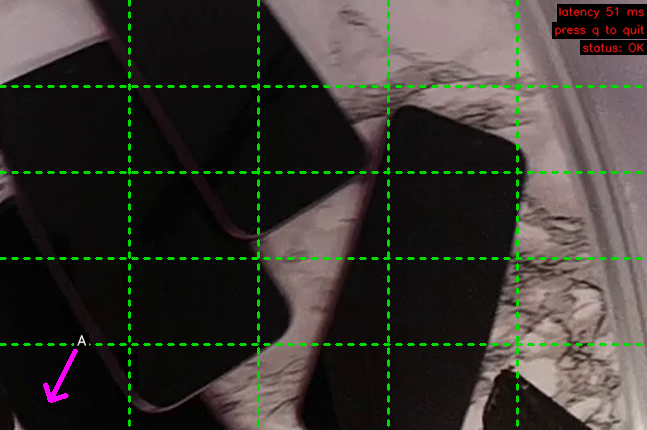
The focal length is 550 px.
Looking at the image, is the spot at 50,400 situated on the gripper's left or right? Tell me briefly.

That's left.

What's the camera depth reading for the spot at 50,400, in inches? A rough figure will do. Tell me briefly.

I'd estimate 7 inches.

